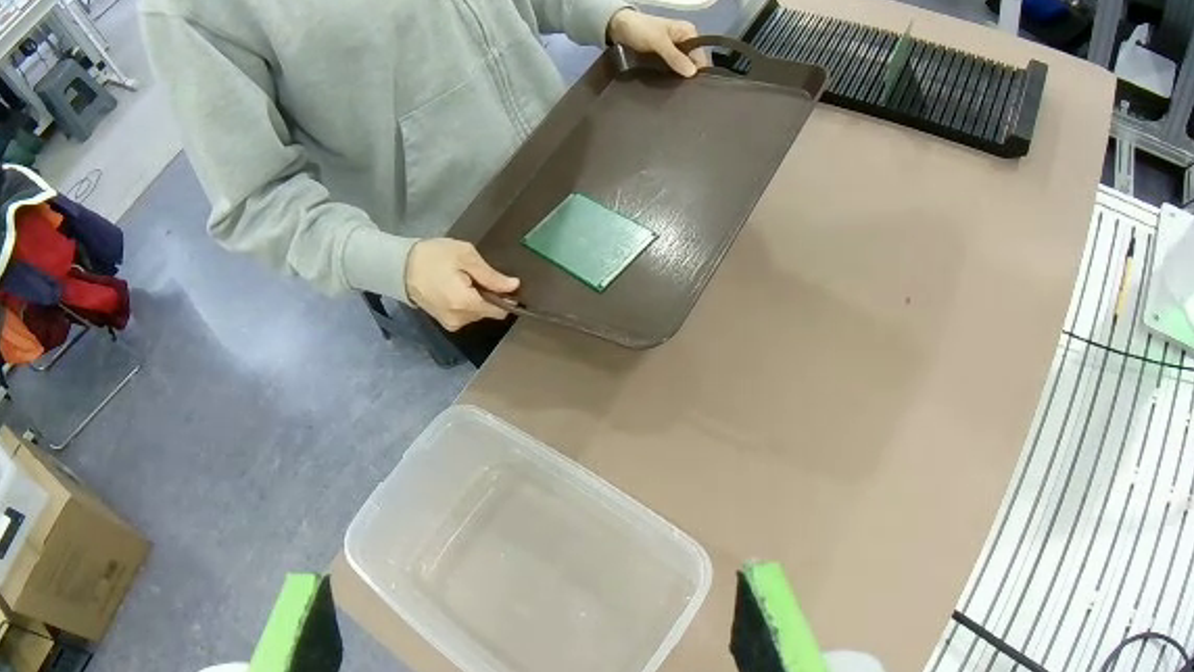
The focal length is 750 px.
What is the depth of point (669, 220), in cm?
70.6
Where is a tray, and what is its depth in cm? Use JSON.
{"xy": [702, 132], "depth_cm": 75.3}
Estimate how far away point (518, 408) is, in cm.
86.9
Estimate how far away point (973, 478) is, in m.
0.662
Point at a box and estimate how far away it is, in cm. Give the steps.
Position in the image: (535, 572)
Edges: (455, 664), (593, 474)
Size in pixels = sqrt((593 - 455)**2 + (664 - 474)**2) = 235 px
Physical size ~ 21.6 cm
Distance from the camera = focal length * physical size / size in pixels = 750 * 21.6 / 235 = 68.9 cm
